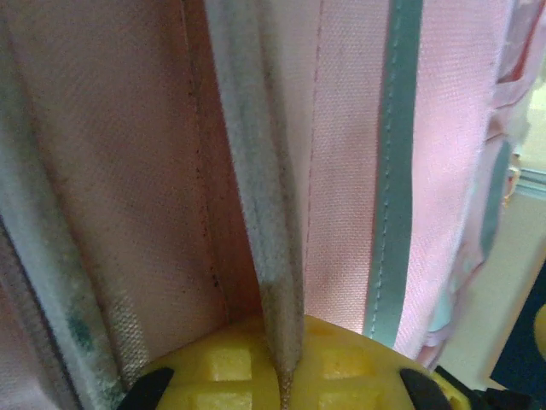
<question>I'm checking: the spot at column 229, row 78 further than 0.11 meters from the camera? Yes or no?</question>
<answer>No.</answer>
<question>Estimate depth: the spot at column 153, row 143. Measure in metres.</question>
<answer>0.064 meters.</answer>
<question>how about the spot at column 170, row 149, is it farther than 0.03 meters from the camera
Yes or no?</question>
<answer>Yes.</answer>
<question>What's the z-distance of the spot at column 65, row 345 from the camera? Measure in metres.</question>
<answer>0.062 meters.</answer>
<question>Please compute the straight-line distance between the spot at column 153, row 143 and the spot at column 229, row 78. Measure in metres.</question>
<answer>0.019 meters.</answer>
